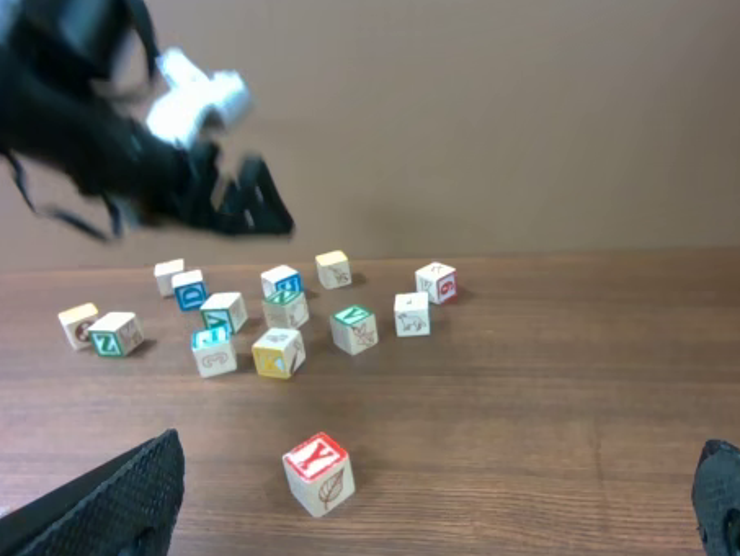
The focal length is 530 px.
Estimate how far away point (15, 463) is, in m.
0.376
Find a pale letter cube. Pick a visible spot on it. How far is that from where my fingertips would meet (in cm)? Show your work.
Where the fingertips would meet: pixel (437, 465), depth ≈ 9.5 cm
Pale letter cube: pixel (319, 473), depth ≈ 30.5 cm
Ahead = object depth − fingertip depth = 30.5 − 9.5 = 21.0 cm
Right of the fingertips ≈ -6.9 cm
Down from the fingertips ≈ 8.2 cm
Distance = √(ahead² + right² + down²) = √(21.0² + (-6.9)² + 8.2²) = 23.6 cm
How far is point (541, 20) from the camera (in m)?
0.534
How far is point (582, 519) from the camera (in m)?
0.299
